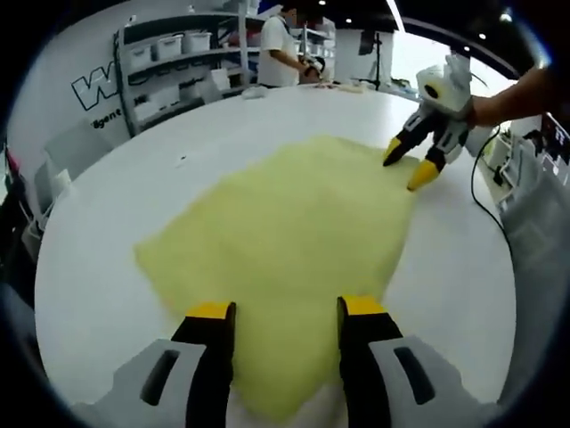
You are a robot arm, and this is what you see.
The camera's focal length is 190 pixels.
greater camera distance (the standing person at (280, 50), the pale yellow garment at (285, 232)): standing person
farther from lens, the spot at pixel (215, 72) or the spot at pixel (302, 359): spot at pixel (215, 72)
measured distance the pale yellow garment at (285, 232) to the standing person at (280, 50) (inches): 58.7
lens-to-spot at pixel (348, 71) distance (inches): 145.8
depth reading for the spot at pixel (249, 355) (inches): 3.8
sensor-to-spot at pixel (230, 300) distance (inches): 4.9
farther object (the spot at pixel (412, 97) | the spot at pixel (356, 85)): spot at pixel (412, 97)
